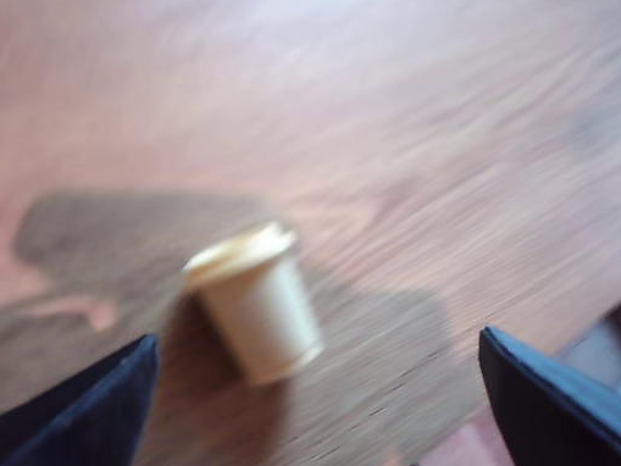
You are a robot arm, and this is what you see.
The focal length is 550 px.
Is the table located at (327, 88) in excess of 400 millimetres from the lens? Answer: no
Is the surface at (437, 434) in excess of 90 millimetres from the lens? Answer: yes
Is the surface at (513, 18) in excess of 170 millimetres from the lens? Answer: yes
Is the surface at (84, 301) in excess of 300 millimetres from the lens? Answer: no
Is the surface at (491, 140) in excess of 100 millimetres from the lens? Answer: yes
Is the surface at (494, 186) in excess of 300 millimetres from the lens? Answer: no
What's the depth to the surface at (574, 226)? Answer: 245 millimetres
